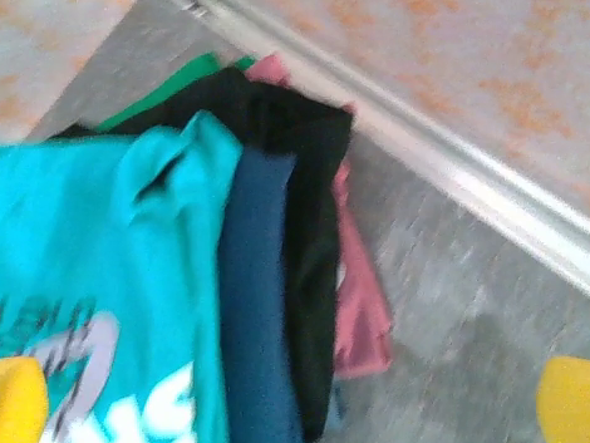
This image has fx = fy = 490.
Q1. depth check: the navy shirt near column 260, row 328 beyond the metal frame rail near column 411, row 138?
A1. no

Q2. how far is it the metal frame rail near column 411, row 138 to the spot at pixel column 488, row 394
A2. 17.4 centimetres

Q3. Looking at this photo, what's the depth of the spot at pixel column 73, row 262?
A3. 20.4 centimetres

